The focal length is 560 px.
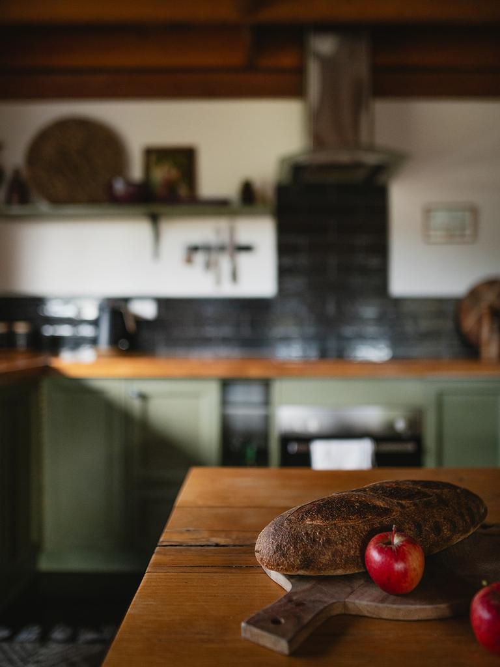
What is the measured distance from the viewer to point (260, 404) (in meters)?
2.73

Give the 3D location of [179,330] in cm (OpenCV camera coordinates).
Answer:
(-43, -2, 344)

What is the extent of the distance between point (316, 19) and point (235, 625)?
10.1 ft

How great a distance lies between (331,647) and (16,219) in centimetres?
338

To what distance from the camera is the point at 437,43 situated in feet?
11.1

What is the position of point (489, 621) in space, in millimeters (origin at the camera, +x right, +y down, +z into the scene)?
(240, 289, 562)

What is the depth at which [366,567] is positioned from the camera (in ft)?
2.29

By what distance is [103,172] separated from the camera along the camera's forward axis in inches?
135

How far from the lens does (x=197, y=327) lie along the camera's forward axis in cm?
344

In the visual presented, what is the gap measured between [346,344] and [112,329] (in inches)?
54.5

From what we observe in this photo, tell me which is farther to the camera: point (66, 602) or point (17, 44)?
point (17, 44)

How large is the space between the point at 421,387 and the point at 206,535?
2.00 metres

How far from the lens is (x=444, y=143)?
135 inches

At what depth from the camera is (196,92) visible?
135 inches

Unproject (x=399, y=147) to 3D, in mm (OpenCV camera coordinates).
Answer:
(915, -1138, 3436)

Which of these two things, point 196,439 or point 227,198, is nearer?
point 196,439

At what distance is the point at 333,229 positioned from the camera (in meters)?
3.39

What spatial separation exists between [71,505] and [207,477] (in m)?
1.71

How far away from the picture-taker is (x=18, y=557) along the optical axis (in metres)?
2.47

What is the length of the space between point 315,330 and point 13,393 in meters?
1.74

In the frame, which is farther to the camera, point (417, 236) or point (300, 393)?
point (417, 236)
